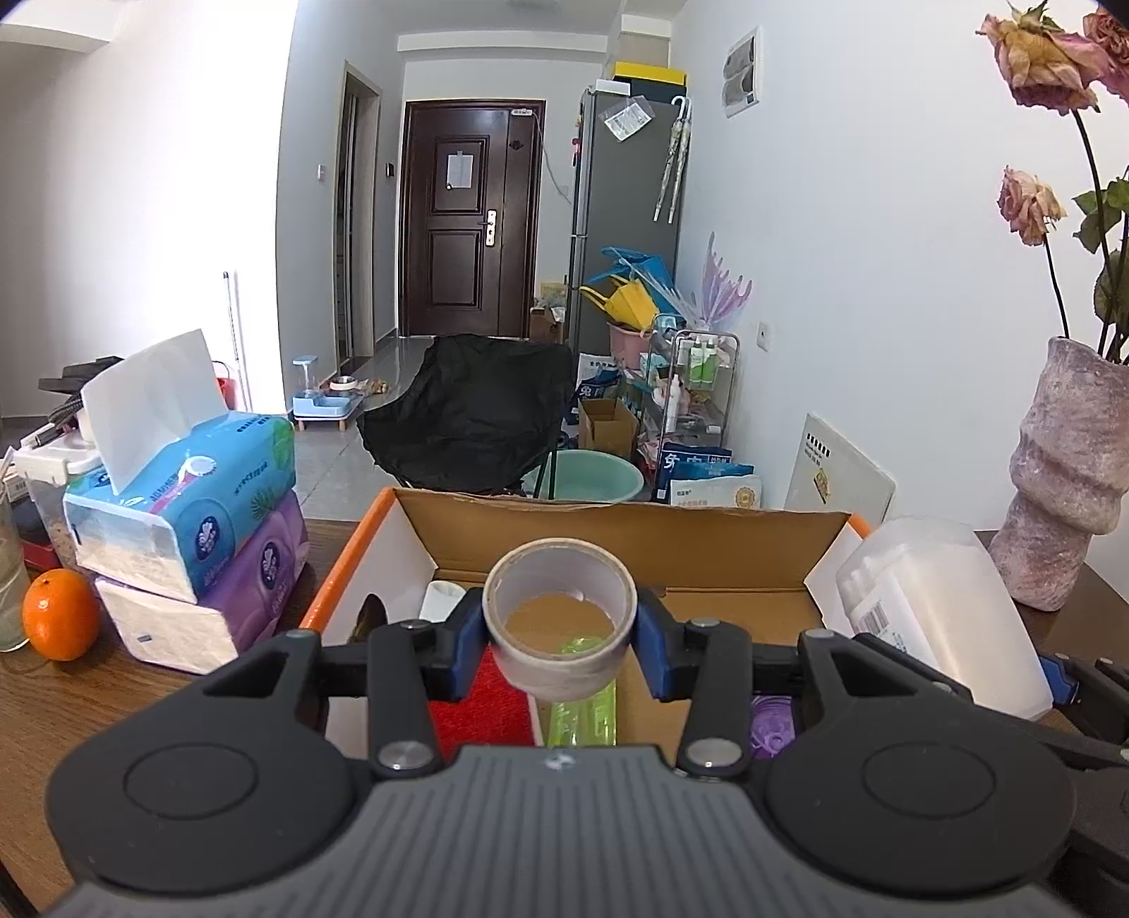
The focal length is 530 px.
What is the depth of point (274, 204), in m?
1.992
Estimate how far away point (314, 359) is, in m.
2.555
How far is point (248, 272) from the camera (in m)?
2.109
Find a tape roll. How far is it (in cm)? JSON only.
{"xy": [574, 568], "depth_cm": 15.6}
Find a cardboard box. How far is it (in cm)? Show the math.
Pixel: (609, 425)
Edges: (580, 421), (635, 432)
Apparent span = sqrt((635 - 580)**2 + (432 - 421)**2) = 56 px
True span ~ 22.7 cm
Distance = focal length * true span / apparent span = 530 * 22.7 / 56 = 214.8 cm
